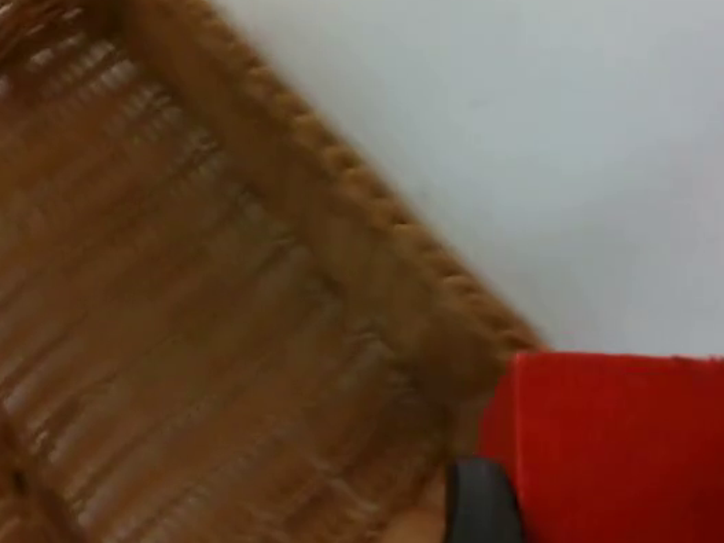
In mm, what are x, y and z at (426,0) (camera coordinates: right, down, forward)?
(34, -144, 451)

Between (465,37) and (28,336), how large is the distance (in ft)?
0.859

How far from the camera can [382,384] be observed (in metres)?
0.366

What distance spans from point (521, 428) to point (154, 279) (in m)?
0.296

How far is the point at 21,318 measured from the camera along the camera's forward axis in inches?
14.75

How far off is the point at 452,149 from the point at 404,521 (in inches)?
7.23

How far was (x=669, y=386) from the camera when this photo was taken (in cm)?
11.2

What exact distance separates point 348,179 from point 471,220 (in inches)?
4.62

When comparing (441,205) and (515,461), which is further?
(441,205)

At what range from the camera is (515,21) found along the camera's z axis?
1.469ft

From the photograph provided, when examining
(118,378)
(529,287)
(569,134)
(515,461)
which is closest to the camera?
(515,461)

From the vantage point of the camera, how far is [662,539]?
0.104m

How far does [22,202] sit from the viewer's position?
1.287 ft

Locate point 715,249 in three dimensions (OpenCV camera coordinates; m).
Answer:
(0.169, -0.010, 0.405)

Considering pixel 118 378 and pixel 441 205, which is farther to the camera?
pixel 441 205

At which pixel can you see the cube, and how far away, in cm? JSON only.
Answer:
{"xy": [658, 473], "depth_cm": 10.7}

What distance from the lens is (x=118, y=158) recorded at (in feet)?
1.312

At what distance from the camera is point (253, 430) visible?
1.174ft
